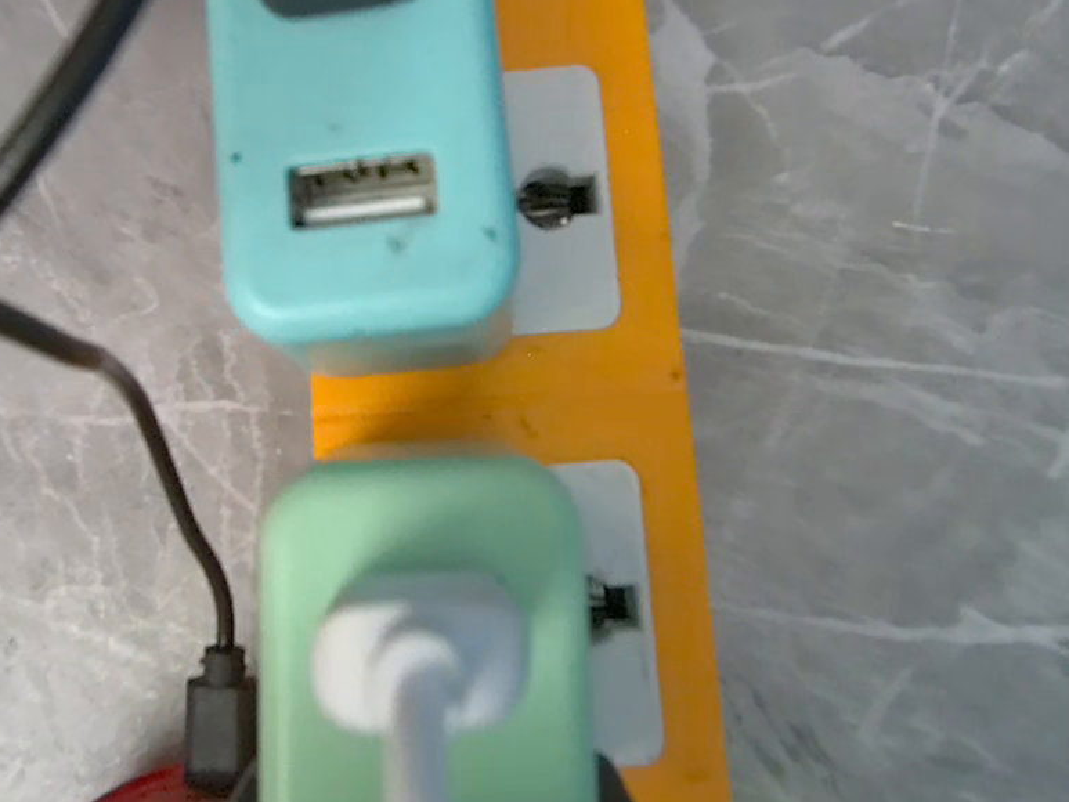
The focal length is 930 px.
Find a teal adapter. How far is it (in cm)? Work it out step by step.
Pixel: (354, 101)
Endpoints: (215, 130), (504, 104)
Size in the image = sqrt((504 - 215)^2 + (130 - 104)^2) = 290 px
True size ≈ 2.5 cm
Depth = focal length * true size / size in the image = 930 * 2.5 / 290 = 8.0 cm
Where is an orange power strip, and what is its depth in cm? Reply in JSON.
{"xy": [585, 394], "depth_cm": 11.7}
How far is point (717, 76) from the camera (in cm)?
15.8
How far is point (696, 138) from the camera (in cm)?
15.7
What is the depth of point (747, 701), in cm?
14.3
